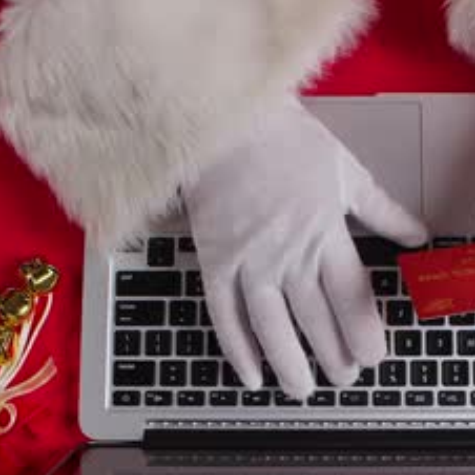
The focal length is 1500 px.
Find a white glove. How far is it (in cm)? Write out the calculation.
Position in the image: (293, 253)
Edge pixels: (278, 110), (307, 394)
Size in the image = √((307 − 278)² + (394 − 110)²) = 285 px
Real size ≈ 16.4 cm
Distance from the camera = focal length × real size / size in the image = 1500 × 16.4 / 285 = 86.3 cm
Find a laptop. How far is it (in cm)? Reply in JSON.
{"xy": [370, 436], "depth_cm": 87.7}
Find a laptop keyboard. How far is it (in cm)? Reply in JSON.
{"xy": [402, 381], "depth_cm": 88.4}
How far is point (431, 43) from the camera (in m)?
0.955
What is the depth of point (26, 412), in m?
0.913
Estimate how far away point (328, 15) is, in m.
0.869
